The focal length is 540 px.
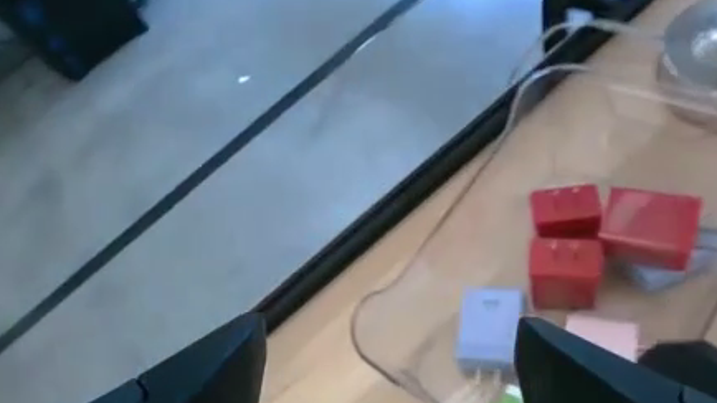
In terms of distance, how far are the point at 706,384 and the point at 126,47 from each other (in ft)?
9.232

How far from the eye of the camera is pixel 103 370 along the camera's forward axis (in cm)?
154.8

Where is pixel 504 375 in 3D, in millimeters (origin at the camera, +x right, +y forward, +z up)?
(105, 378, -125)

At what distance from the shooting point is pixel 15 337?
173.8 centimetres

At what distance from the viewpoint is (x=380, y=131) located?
5.746 ft

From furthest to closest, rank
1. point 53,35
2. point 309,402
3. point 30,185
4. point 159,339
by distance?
point 53,35 → point 30,185 → point 159,339 → point 309,402

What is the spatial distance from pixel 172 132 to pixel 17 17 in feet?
2.999

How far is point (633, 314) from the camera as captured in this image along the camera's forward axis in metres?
0.381

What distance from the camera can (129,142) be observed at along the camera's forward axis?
2152 millimetres

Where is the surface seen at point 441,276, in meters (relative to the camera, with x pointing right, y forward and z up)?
(0.069, 0.445, -0.063)

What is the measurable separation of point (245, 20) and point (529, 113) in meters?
2.095

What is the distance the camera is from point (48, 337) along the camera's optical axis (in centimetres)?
169.0

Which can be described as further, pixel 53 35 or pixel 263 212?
pixel 53 35

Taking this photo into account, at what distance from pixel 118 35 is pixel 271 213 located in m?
1.499

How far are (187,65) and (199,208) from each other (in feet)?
2.691

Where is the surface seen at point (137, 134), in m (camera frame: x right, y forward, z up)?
(-0.897, 2.160, 0.270)

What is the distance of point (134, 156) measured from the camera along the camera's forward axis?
2090mm

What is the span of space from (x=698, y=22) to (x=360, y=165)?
125.5 cm

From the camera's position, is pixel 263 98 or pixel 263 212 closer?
pixel 263 212

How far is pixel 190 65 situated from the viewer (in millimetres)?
2317

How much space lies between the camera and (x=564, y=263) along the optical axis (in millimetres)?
357

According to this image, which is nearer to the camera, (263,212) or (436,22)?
(263,212)

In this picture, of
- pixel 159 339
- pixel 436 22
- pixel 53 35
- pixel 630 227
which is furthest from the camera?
pixel 53 35
